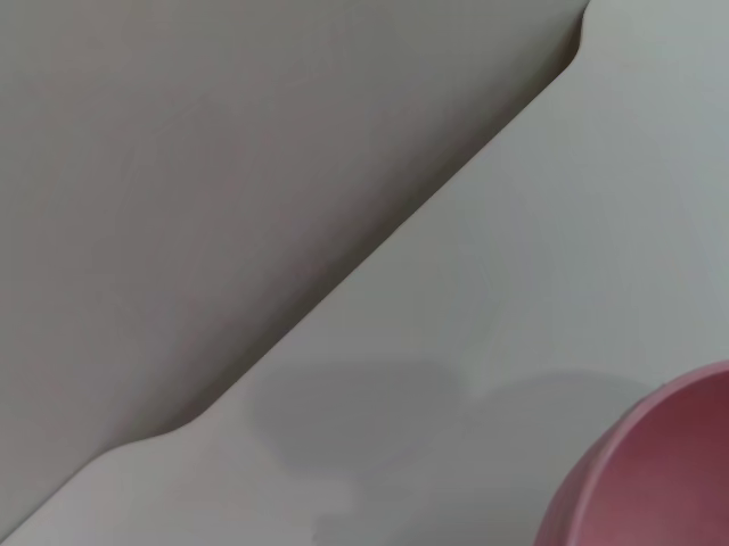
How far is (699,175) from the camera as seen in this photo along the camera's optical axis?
36.9 cm

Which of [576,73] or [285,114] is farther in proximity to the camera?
[576,73]

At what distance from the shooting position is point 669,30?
42.4 centimetres

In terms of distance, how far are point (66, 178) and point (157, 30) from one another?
2.41 inches

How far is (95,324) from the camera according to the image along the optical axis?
30.3cm

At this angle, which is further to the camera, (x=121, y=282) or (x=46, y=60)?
(x=121, y=282)

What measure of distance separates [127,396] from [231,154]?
5.42 inches

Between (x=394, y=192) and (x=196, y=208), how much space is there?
0.146m

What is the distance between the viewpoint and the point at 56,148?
23.9 cm

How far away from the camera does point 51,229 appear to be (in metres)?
0.257

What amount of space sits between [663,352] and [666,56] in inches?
7.54

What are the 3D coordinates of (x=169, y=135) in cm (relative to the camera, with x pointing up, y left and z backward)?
(5.4, 7.2, -26.9)

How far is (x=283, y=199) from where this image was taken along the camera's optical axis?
0.343 m

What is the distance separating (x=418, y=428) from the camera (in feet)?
1.083

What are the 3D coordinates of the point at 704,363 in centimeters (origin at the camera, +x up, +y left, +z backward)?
(-4.0, -15.9, -32.0)

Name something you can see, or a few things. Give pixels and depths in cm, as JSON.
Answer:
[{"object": "grey wall", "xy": [229, 171], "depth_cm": 30.5}]

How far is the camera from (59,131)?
235 mm

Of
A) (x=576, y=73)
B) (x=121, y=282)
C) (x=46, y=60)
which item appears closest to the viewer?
(x=46, y=60)
